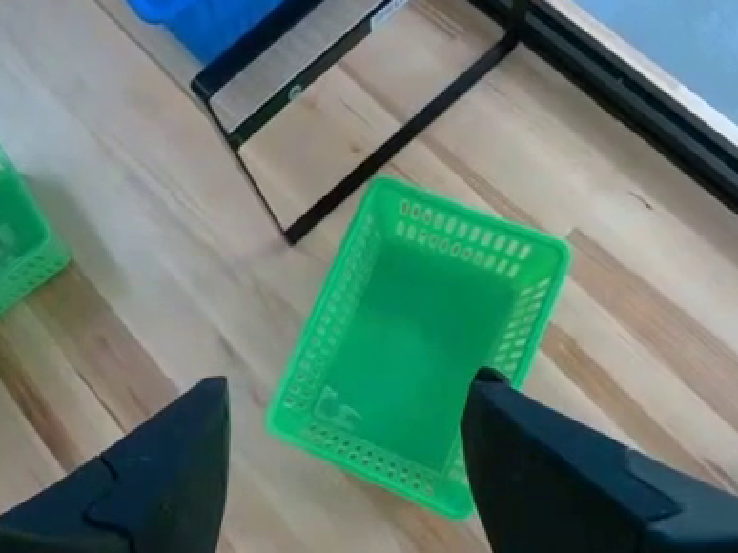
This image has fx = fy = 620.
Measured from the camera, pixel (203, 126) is 43 centimetres away.
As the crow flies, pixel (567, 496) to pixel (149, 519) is 5 centimetres.
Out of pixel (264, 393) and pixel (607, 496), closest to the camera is pixel (607, 496).
